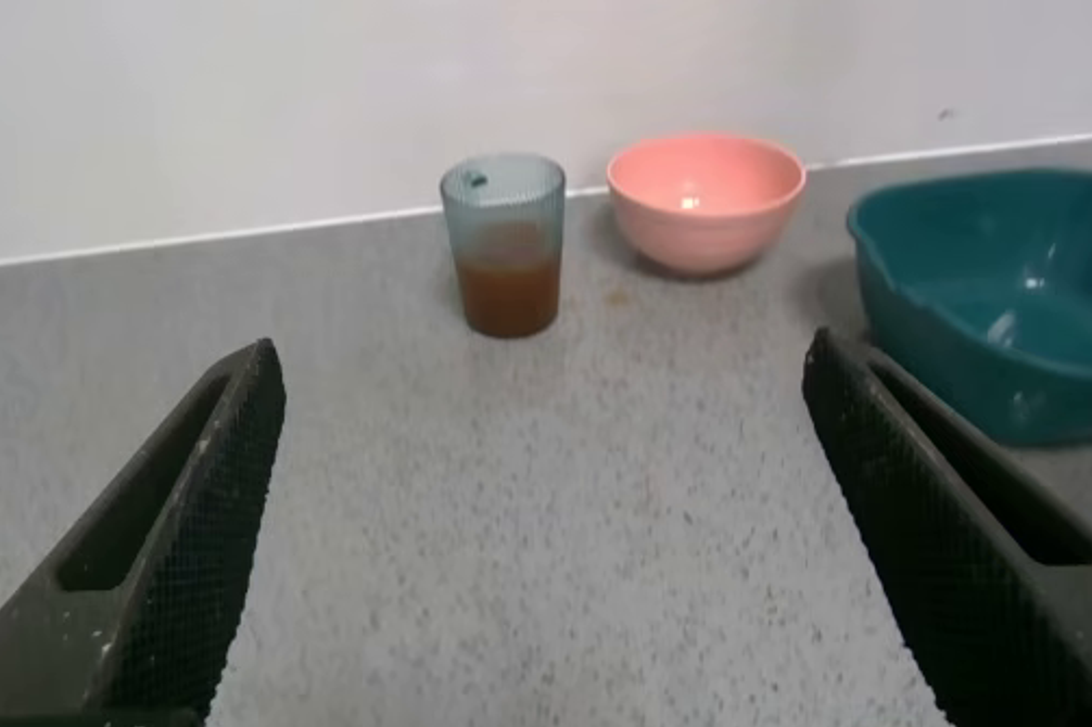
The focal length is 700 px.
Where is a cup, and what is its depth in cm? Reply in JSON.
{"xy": [504, 244], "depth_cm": 45.5}
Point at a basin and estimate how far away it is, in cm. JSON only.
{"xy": [1025, 294], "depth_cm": 49.1}
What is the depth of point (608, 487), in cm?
40.1
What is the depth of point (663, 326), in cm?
51.4
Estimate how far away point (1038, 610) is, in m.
0.07
